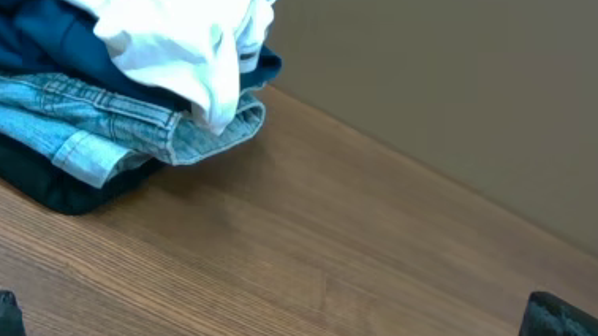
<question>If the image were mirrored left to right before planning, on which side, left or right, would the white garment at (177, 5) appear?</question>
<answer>Right</answer>
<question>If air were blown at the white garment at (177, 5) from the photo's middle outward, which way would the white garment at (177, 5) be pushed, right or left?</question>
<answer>Left</answer>
